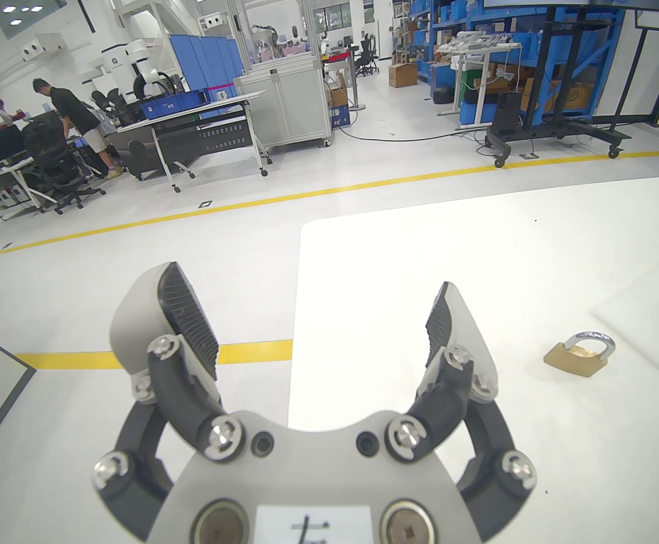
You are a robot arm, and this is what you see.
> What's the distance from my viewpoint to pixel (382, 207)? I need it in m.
about 1.88 m
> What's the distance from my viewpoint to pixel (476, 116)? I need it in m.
about 2.56 m
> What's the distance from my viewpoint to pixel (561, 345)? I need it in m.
about 0.25 m
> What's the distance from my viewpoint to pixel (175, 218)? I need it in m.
about 2.31 m
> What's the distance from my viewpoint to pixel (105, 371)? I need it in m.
about 1.23 m
